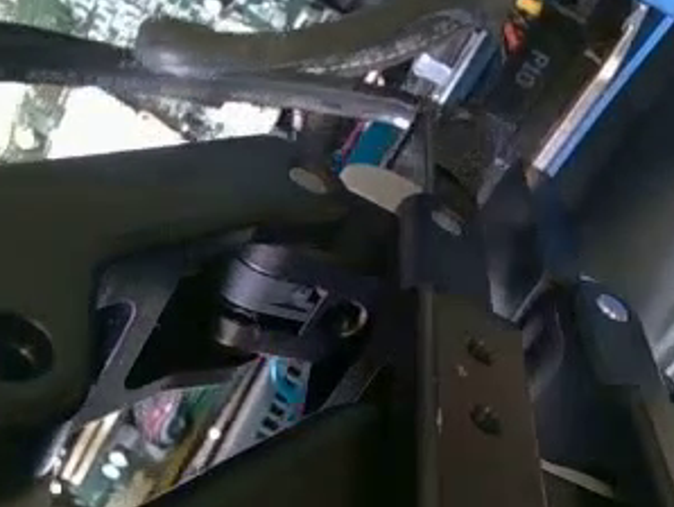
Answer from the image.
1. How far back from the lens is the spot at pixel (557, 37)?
Approx. 15.0 centimetres
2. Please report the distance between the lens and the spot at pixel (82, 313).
Approx. 7.8 centimetres
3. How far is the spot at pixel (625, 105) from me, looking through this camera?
Approx. 30.0 centimetres
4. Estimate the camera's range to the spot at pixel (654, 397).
Approx. 9.5 centimetres
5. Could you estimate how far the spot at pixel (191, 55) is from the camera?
Approx. 14.6 centimetres
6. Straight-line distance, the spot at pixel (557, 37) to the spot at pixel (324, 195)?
Approx. 6.4 centimetres
